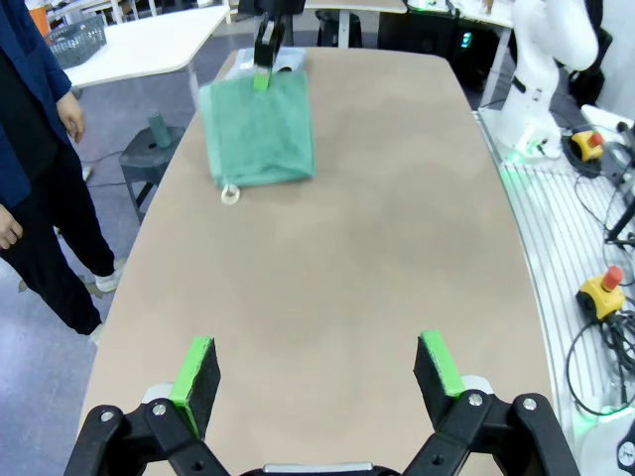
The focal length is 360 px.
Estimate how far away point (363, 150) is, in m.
0.622
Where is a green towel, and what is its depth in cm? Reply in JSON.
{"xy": [257, 132], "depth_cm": 54.1}
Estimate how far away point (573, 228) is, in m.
0.694
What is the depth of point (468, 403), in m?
0.090
